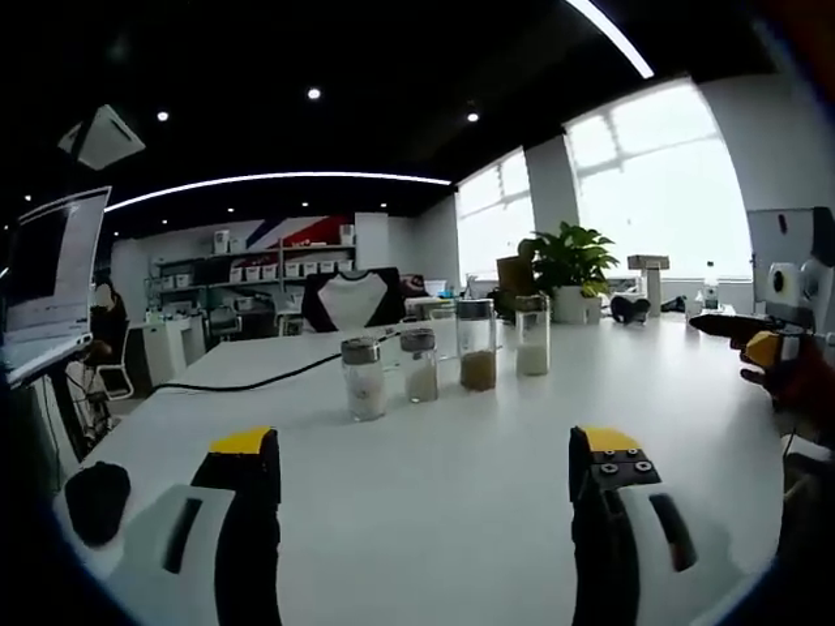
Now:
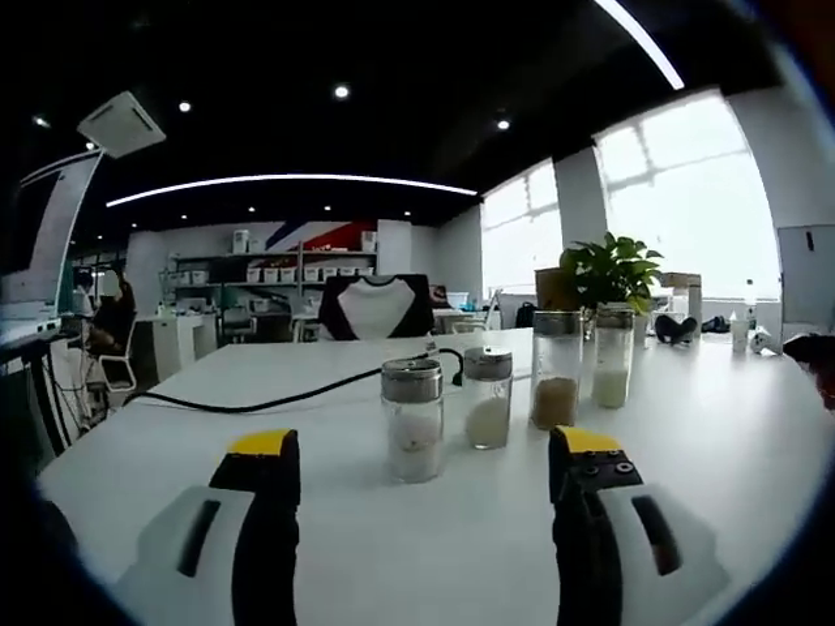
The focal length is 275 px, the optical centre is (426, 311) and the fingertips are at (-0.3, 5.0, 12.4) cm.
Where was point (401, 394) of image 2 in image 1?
[355, 358]
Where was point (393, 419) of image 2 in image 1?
[350, 378]
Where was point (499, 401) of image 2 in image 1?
[430, 368]
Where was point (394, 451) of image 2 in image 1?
[352, 401]
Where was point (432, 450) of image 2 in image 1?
[378, 398]
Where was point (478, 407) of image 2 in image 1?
[414, 373]
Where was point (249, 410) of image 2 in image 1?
[251, 387]
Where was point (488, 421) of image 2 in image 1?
[422, 381]
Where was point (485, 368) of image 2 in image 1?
[413, 342]
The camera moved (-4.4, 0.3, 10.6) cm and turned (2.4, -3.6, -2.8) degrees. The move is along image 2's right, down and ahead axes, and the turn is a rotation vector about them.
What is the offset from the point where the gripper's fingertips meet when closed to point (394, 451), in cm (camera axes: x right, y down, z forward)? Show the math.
Match in image 1: (352, 401)
Lens distortion: too large to triangulate
Depth by eye ≈ 17.8 cm
Right of the camera ≈ -2.3 cm
Down from the camera ≈ 10.1 cm
Offset = (right, down, depth) - fingertips = (-2.3, 10.1, 17.8) - (-0.3, 5.0, 12.4) = (-2.0, 5.1, 5.4) cm
Would closing now pinch that exact spot? no
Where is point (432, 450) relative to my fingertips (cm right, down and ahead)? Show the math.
Match in image 1: (378, 398)
Lens distortion: too large to triangulate
Depth by eye ≈ 17.8 cm
Right of the camera ≈ 0.4 cm
Down from the camera ≈ 9.9 cm
Offset = (right, down, depth) - fingertips = (0.4, 9.9, 17.8) - (-0.3, 5.0, 12.4) = (0.7, 4.9, 5.4) cm
Would closing now pinch that exact spot? no
